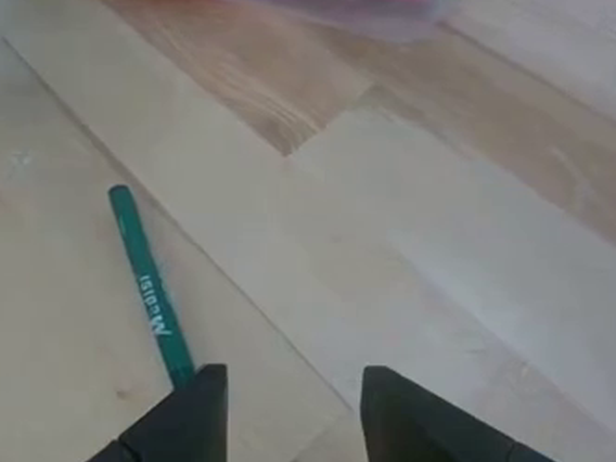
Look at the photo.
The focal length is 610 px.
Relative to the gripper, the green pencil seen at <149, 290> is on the left.
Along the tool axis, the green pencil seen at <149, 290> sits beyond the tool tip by 9.0cm.
